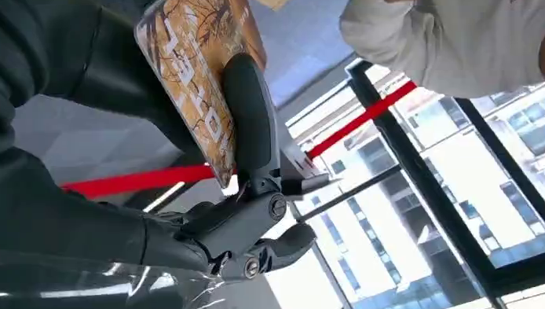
the depth at the surface at 378,155 in meters? Format: JSON
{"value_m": 3.88}
the depth at the surface at 98,163 in meters? Format: JSON
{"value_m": 2.70}
the depth at the surface at 510,9 in meters? Format: JSON
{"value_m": 0.78}
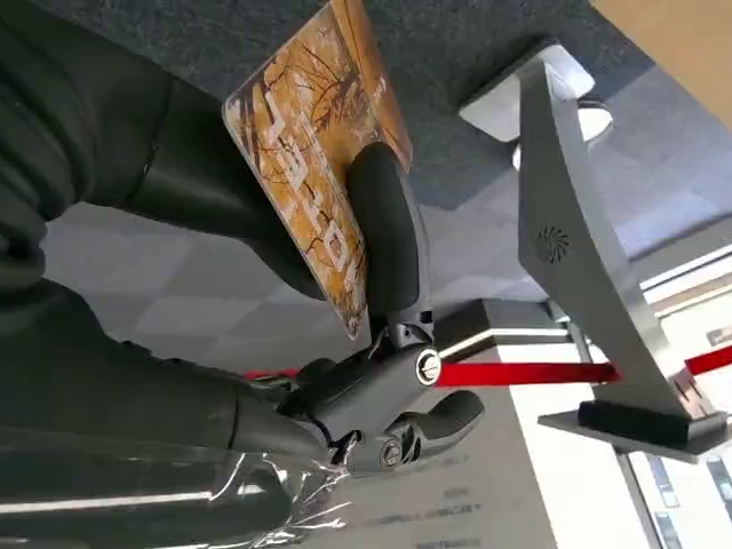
the depth at the surface at 671,515 in meters? Format: JSON
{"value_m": 3.40}
the depth at the surface at 488,486 in meters? Format: JSON
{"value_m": 3.25}
the depth at the surface at 177,53 in meters? Format: JSON
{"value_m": 1.14}
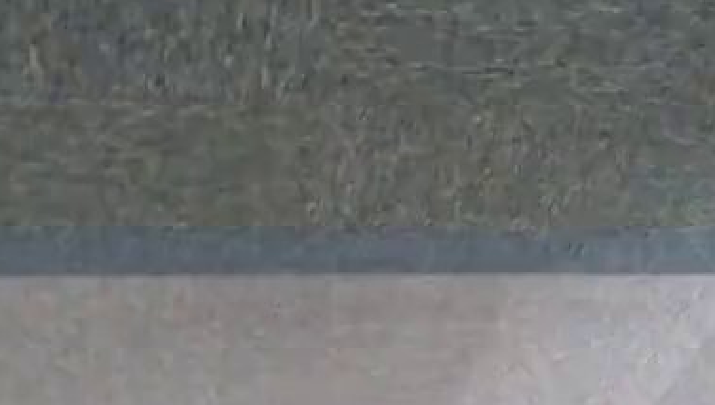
the depth at the surface at 617,19 in meters? Format: JSON
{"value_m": 1.13}
the depth at the surface at 329,14 in meters? Format: JSON
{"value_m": 1.04}
the depth at the surface at 411,263 in meters? Format: JSON
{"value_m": 1.40}
